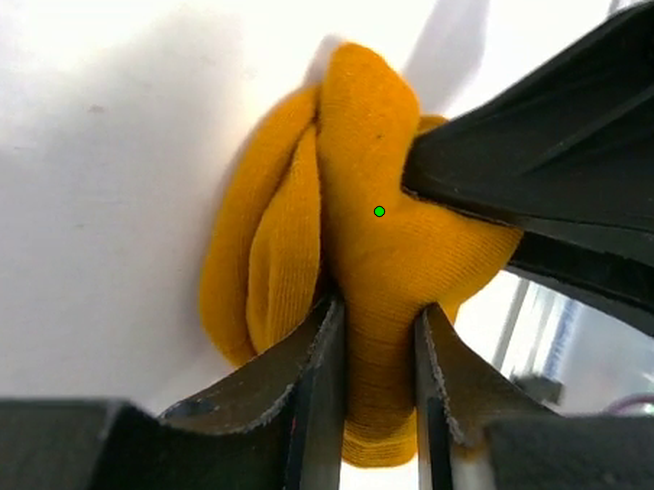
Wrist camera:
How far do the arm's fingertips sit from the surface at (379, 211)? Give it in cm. 3.2 centimeters
